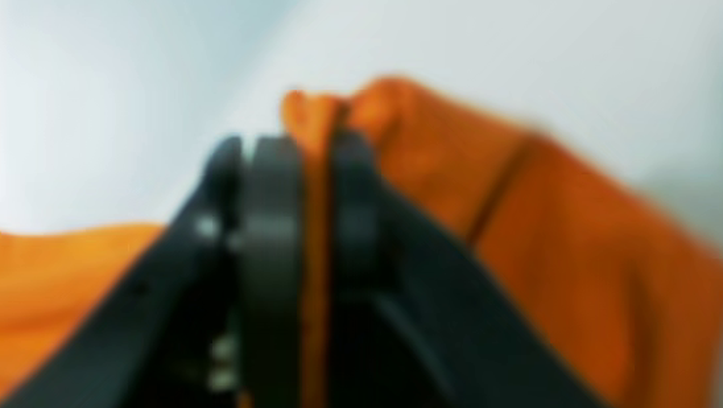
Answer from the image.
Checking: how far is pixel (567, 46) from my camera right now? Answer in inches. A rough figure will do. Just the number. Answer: 7
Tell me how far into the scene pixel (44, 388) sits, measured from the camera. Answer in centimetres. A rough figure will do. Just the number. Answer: 7
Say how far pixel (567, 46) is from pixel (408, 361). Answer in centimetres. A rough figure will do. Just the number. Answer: 13
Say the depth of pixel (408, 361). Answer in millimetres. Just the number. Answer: 79
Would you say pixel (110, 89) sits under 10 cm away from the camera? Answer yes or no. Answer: no
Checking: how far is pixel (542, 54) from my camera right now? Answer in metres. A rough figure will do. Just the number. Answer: 0.19
